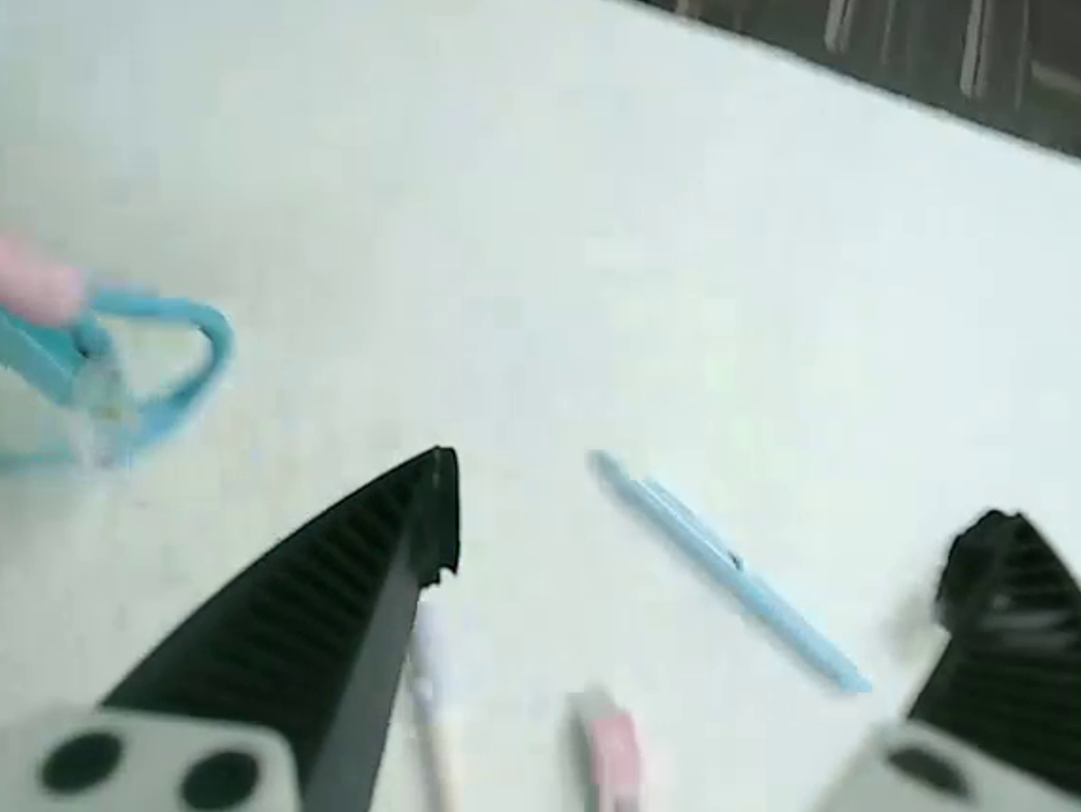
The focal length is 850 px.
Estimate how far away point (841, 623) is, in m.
0.34
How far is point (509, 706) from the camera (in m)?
0.31
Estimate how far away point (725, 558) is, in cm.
33.6
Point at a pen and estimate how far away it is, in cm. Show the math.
Position in the image: (729, 568)
Edge pixels: (597, 452), (867, 691)
Apparent size = sqrt((867 - 597)**2 + (691 - 452)**2) = 361 px
Physical size ~ 13.8 cm
Distance from the camera = focal length * physical size / apparent size = 850 * 13.8 / 361 = 32.5 cm
